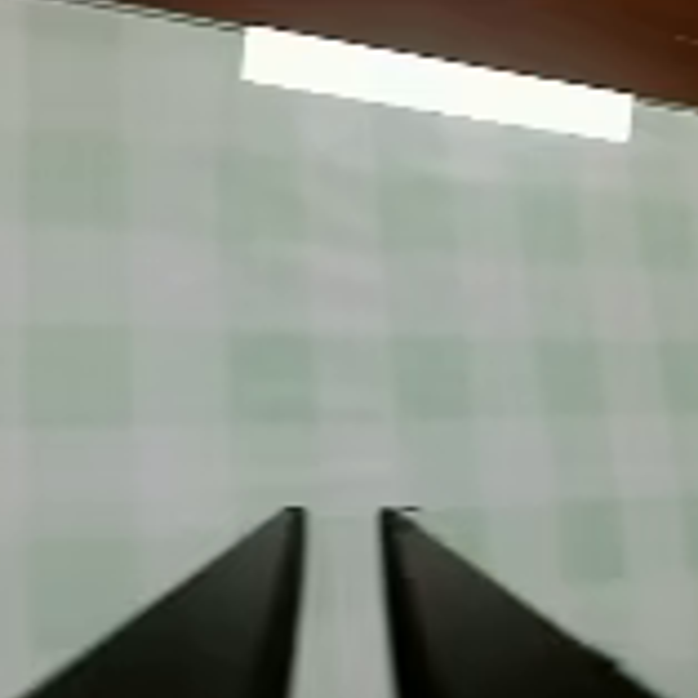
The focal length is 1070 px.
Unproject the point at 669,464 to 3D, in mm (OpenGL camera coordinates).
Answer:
(156, -57, -519)

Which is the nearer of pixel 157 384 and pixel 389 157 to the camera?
pixel 157 384

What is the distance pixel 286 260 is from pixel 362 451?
8.6cm

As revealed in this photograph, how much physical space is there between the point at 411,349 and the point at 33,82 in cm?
18.9

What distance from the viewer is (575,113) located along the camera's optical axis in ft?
1.815

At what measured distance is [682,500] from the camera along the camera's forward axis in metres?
0.518

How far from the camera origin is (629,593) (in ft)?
1.598

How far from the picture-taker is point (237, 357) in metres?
0.428

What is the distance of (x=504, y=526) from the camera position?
465 millimetres

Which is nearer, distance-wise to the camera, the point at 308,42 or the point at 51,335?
the point at 51,335

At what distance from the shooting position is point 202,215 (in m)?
0.439

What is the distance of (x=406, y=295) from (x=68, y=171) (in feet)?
0.501

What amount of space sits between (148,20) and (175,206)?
8.4cm

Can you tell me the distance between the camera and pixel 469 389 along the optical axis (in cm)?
47.6

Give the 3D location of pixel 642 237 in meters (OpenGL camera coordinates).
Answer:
(0.151, 0.057, -0.551)

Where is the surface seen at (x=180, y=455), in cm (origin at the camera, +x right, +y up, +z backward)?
(-6.4, -4.1, -40.6)

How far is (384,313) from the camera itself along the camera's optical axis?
0.466 metres

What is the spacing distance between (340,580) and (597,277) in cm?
20.9

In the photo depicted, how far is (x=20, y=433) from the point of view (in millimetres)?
381

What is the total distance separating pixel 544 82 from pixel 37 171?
0.270 metres

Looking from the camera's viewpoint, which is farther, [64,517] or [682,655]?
[682,655]
